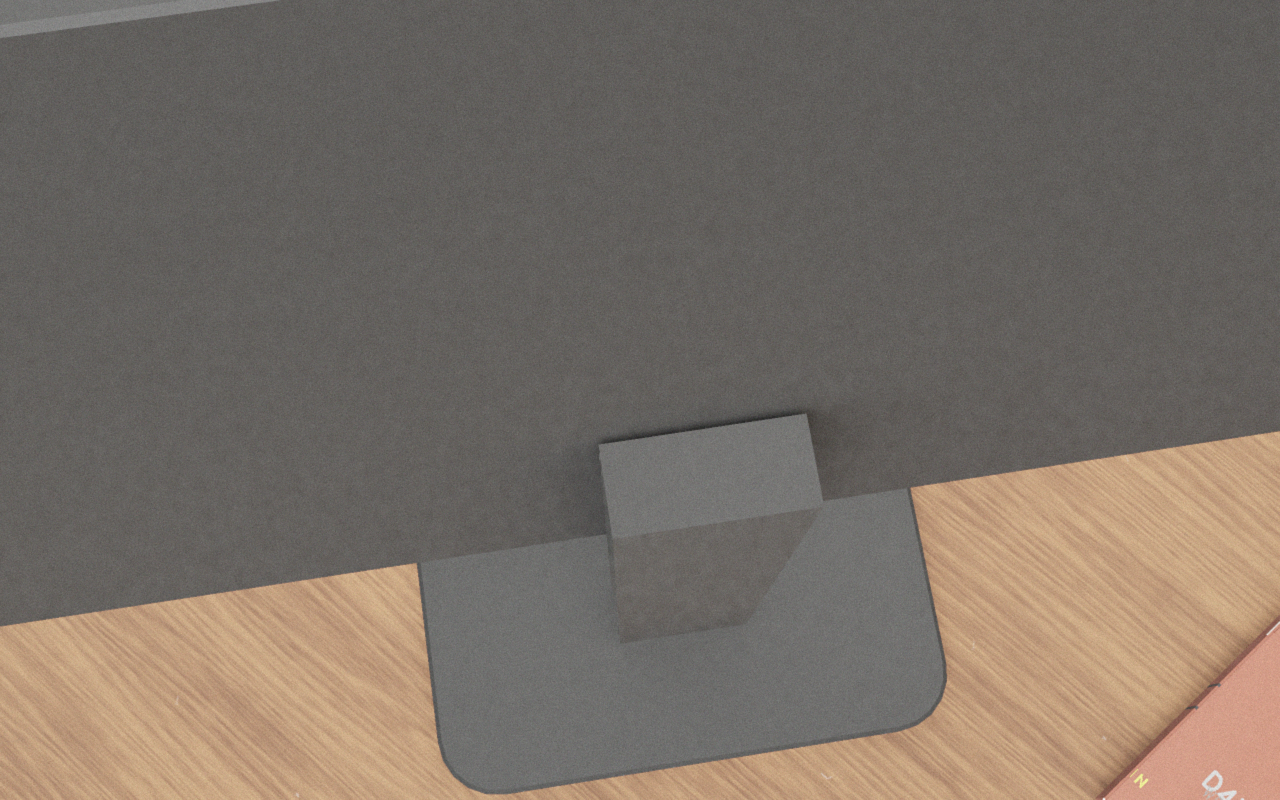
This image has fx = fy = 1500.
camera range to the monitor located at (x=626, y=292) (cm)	28.0
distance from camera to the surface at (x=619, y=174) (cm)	22.7
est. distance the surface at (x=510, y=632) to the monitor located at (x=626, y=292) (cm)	38.8
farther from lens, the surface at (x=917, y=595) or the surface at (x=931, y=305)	surface at (x=917, y=595)
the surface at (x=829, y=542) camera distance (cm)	65.6
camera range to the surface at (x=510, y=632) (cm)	64.5
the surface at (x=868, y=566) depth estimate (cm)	65.3
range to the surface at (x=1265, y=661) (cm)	64.1
